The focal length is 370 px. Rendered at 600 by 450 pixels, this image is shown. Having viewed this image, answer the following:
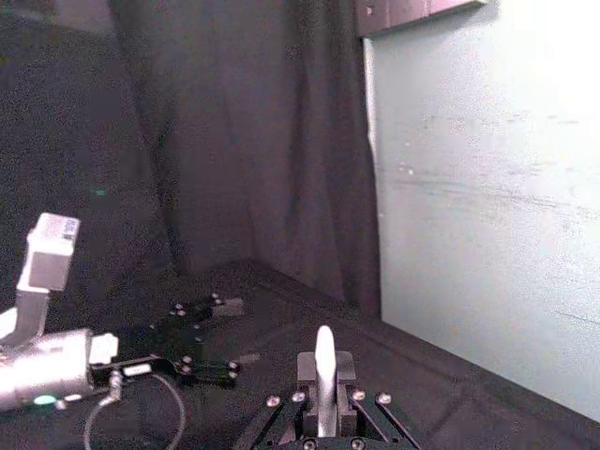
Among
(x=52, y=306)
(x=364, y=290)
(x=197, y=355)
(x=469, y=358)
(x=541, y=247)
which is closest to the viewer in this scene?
(x=197, y=355)

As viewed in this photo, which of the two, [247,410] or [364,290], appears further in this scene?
[364,290]

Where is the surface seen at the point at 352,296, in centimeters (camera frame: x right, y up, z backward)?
(13.9, -18.6, -96.6)

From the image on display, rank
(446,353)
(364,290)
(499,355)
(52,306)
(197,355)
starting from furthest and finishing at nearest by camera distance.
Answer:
(364,290) > (499,355) > (52,306) > (446,353) > (197,355)

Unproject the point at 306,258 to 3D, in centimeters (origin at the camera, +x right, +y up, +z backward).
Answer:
(1.7, -8.3, -94.2)

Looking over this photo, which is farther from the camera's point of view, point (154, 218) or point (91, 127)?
point (154, 218)

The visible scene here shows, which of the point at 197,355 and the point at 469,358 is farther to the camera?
the point at 469,358

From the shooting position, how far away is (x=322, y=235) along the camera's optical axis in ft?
3.058

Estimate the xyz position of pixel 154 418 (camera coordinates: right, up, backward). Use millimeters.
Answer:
(-170, -226, -429)

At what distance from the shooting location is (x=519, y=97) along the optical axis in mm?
618

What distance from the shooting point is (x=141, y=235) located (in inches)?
30.46

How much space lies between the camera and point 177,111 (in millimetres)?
751

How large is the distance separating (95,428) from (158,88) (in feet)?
1.927

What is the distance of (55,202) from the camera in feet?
2.208

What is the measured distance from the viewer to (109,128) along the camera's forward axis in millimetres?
690

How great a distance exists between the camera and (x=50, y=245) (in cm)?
24.6

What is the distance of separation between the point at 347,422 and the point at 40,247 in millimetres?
227

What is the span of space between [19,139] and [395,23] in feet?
2.358

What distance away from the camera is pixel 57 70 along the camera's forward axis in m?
0.630

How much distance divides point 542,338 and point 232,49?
830 millimetres

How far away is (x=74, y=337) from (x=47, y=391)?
1.81 inches

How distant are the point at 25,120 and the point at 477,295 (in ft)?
2.997

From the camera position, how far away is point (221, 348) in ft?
1.797
